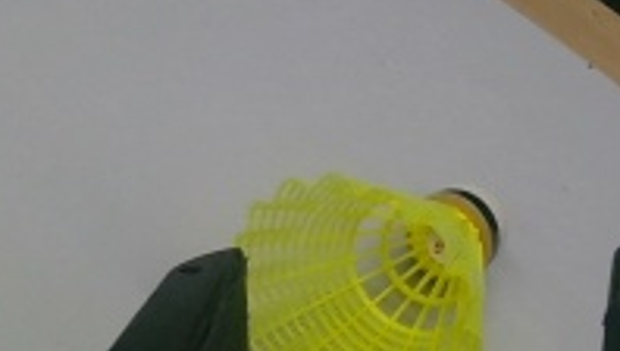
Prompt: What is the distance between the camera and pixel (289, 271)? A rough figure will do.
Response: 17 cm

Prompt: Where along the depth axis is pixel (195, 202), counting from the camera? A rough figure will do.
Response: 20 cm

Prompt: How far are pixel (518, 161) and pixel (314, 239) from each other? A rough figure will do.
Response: 11 cm

